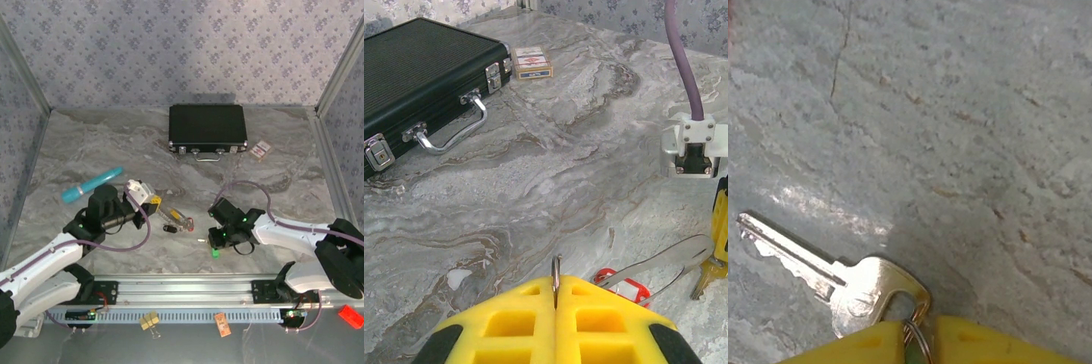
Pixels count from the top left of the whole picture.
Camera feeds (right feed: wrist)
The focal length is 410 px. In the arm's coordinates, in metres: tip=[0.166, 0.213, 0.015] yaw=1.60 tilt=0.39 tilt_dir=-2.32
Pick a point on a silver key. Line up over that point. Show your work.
Silver key: pixel (836, 277)
Where the gripper would land: (921, 335)
Offset right in the picture ≈ -0.022 m
Offset up in the picture ≈ 0.012 m
Picture right, in the arm's axes = (cos(yaw), sin(yaw)) = (cos(1.60), sin(1.60)) = (-0.029, 1.000)
Picture up, in the arm's axes = (-sin(yaw), cos(yaw)) = (-1.000, -0.029)
Move = offset right × picture right + offset up × picture up = -0.022 × (-0.029, 1.000) + 0.012 × (-1.000, -0.029) = (-0.011, -0.022) m
Target = tip + move = (0.166, 0.213) + (-0.011, -0.022) = (0.155, 0.191) m
Distance to move = √((-0.011)² + (-0.022)²) = 0.025 m
Already lined up (within 0.02 m)? 0.025 ≥ 0.02, so no
